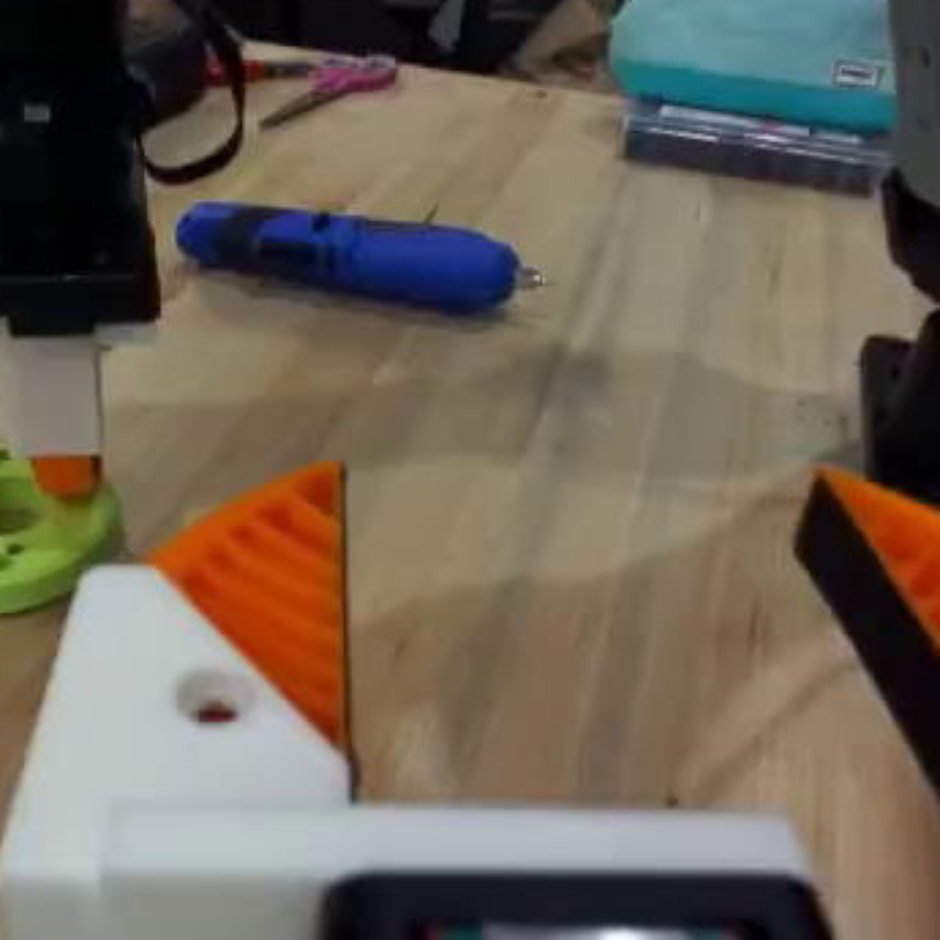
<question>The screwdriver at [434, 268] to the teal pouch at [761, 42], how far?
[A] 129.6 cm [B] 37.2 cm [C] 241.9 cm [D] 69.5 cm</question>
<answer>B</answer>
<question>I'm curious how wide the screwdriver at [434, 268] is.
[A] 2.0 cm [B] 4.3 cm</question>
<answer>B</answer>
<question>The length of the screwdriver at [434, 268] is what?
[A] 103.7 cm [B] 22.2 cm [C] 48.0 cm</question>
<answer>B</answer>
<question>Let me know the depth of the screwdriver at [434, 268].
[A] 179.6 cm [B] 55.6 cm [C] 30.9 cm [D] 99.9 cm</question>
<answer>B</answer>
